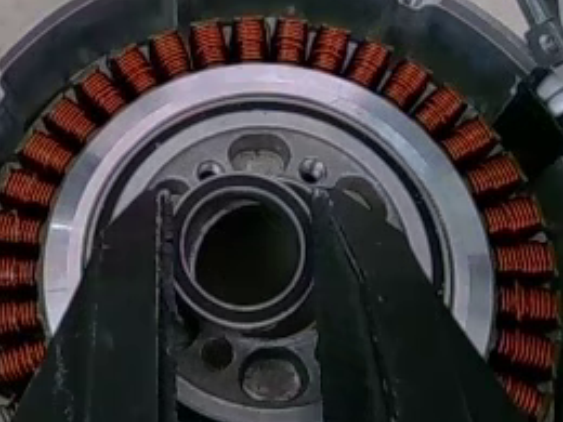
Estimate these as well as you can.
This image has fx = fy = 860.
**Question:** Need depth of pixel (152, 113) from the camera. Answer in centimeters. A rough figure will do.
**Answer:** 11 cm

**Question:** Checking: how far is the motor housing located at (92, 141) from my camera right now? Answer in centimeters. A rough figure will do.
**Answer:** 11 cm

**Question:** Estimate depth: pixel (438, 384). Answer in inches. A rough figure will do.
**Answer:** 3 in

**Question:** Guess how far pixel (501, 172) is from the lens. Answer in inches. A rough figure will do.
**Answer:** 4 in

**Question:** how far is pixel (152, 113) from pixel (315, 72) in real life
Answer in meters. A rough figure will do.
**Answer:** 0.02 m

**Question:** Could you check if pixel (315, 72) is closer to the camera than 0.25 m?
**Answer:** yes

